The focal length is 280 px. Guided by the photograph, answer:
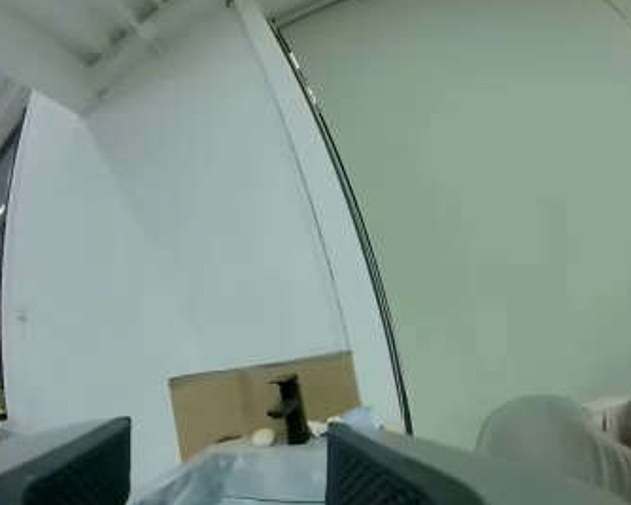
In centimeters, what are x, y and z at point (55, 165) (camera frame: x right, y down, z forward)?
(-165.1, -65.2, 136.3)

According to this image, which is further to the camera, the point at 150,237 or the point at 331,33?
the point at 331,33

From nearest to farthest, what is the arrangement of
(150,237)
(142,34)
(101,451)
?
(101,451) < (150,237) < (142,34)

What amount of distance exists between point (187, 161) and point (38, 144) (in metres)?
1.783

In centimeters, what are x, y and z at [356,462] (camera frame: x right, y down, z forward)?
(1.5, 5.9, 7.1)

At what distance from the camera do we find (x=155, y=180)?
1.063 metres

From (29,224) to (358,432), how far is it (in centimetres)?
230.5

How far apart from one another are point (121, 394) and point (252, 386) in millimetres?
621

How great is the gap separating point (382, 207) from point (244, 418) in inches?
32.07

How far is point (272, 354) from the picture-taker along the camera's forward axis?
785 millimetres

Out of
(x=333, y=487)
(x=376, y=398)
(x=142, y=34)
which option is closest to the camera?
(x=333, y=487)

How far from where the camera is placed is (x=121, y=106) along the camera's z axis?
1269mm

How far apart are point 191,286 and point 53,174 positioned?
58.28 inches

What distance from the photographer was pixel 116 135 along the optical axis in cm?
122.4

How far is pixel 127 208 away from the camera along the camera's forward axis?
1.069 metres

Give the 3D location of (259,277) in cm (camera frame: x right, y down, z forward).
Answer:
(-16.7, 7.3, 85.4)

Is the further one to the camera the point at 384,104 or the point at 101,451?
the point at 384,104

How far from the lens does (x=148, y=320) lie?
910mm

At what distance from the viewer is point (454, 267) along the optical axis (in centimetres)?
92.4

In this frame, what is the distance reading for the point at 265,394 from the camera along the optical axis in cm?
72.1

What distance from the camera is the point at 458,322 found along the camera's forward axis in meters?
0.884

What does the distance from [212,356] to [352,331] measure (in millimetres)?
447

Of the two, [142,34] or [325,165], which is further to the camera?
[142,34]
